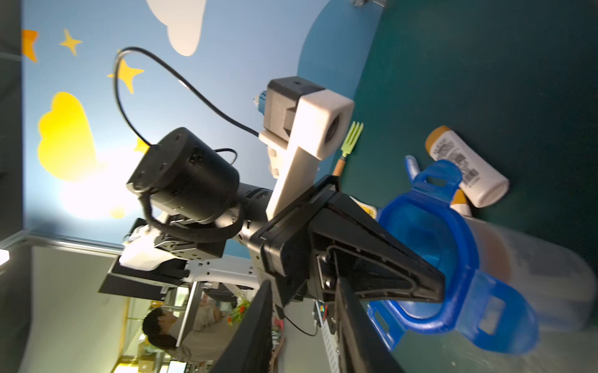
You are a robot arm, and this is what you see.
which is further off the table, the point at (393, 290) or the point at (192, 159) the point at (192, 159)
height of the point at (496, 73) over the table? 0.0 inches
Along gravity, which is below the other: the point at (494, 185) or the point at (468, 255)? the point at (494, 185)
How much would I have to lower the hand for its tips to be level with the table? 9.0 inches
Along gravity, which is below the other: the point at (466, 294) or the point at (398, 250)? the point at (466, 294)
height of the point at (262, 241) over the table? 9.7 inches
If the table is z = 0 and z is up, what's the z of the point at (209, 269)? 11.7 inches
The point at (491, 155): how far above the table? 0.0 inches
